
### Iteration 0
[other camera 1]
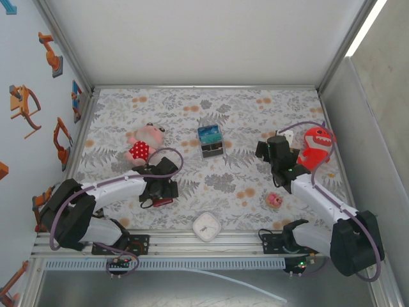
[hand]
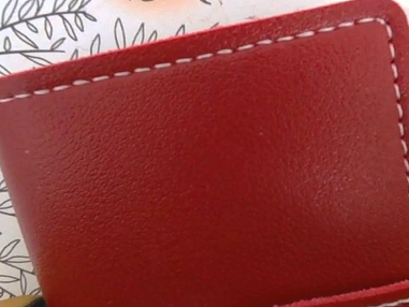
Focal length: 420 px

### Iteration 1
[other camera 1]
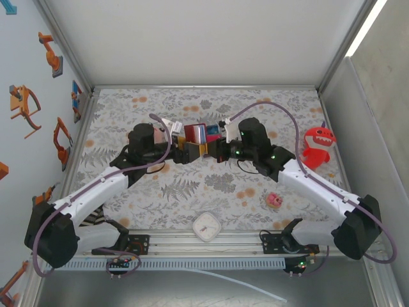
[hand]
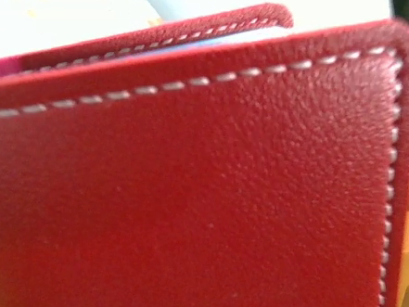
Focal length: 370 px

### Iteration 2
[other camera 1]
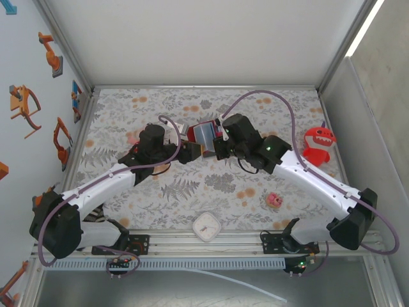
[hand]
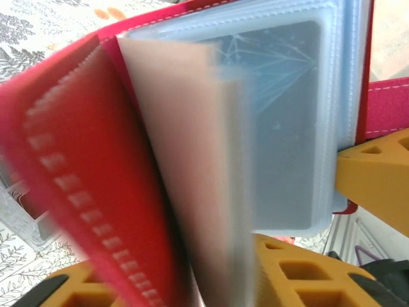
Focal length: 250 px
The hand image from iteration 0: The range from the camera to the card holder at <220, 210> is 6.5 cm.
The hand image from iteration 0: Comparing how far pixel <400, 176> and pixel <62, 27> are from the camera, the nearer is pixel <400, 176>.
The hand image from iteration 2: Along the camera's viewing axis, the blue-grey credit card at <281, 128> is 8.8 cm out.
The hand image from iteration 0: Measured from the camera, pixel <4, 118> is 6.7 cm away.
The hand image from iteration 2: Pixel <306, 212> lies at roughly 10.4 cm from the camera.
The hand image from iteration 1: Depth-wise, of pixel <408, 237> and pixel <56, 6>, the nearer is pixel <408, 237>.
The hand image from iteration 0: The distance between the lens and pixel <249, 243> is 6.6 cm.
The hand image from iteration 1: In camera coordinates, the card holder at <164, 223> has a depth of 5.6 cm.
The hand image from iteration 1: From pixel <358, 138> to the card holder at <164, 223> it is 3.2 cm.
